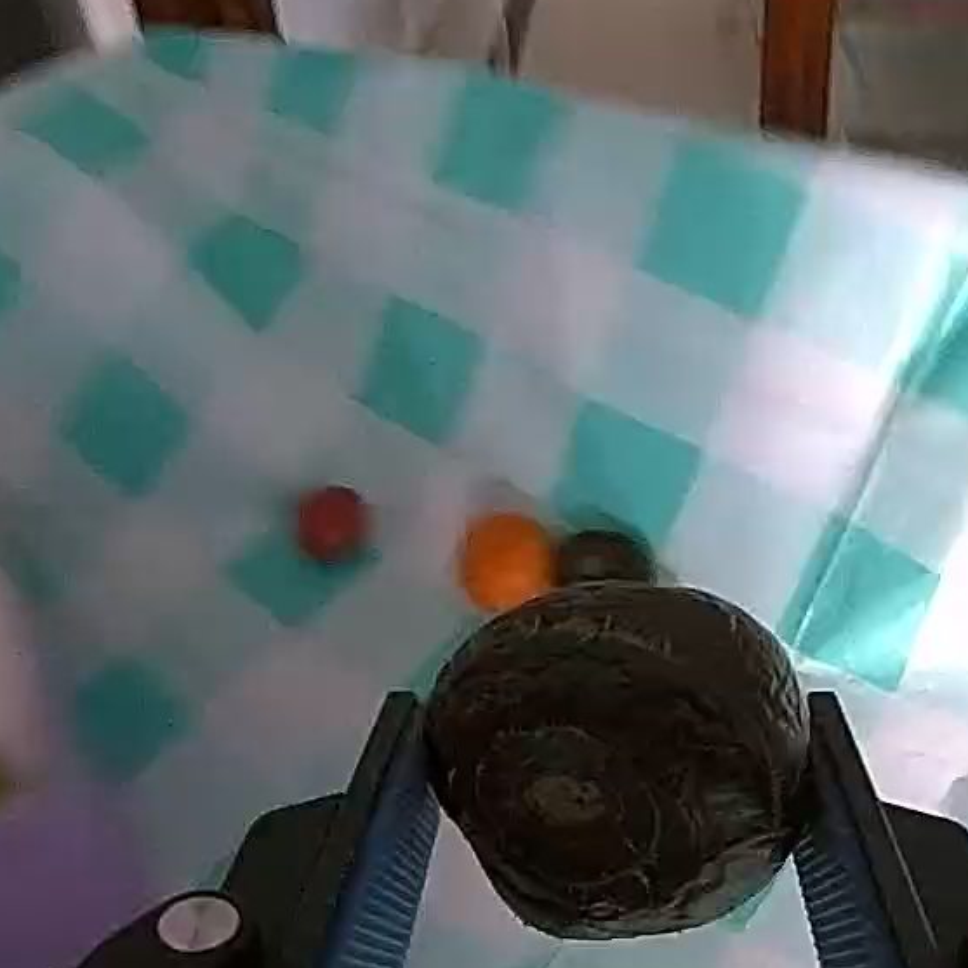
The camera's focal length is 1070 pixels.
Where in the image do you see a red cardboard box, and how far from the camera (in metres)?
This image doesn't seem to have a red cardboard box in it.

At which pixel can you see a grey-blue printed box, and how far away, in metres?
This photo doesn't show any grey-blue printed box.

